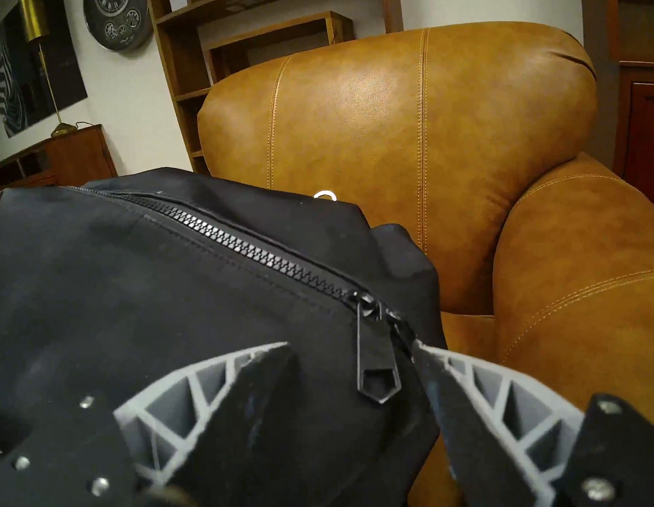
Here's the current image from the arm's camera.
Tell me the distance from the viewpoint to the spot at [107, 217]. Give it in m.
~0.162 metres
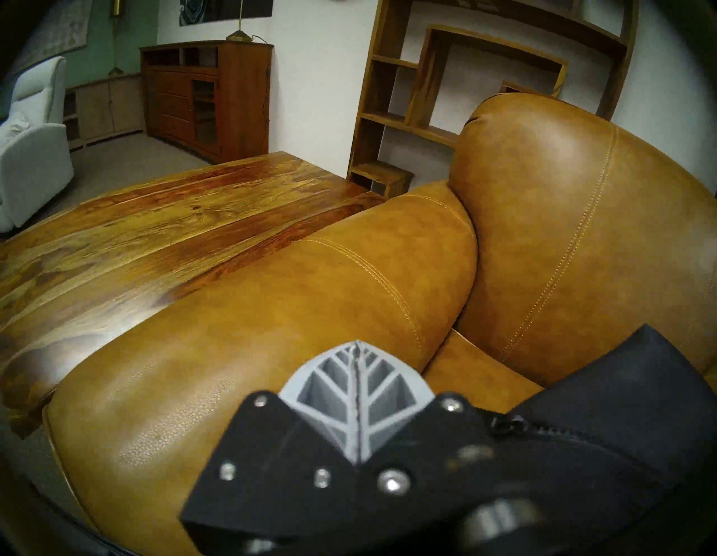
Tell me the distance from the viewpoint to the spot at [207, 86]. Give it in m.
~1.773 metres
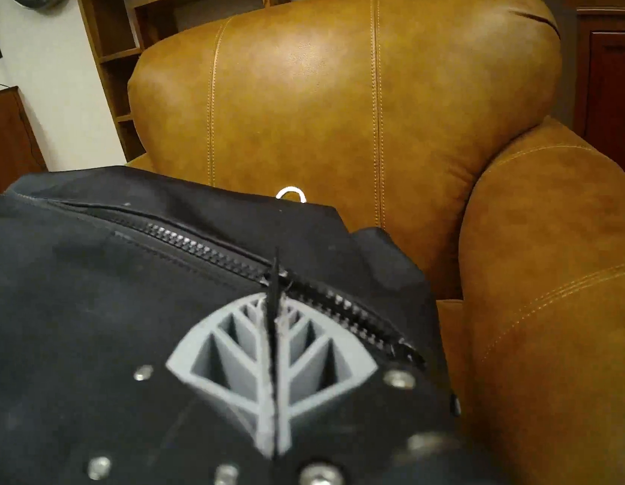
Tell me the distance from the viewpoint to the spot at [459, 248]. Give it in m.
~0.535 metres
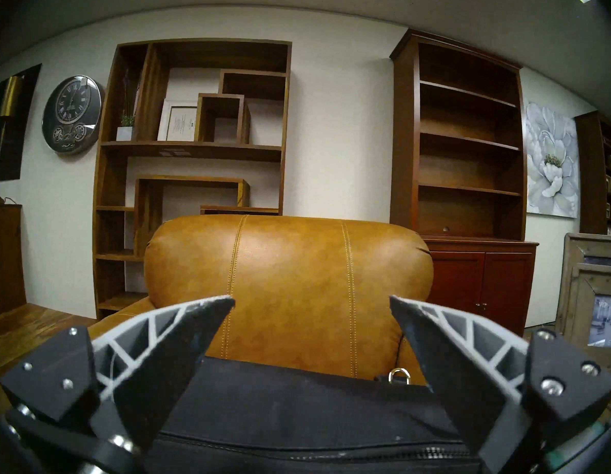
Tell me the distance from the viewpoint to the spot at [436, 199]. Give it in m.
~1.739 metres
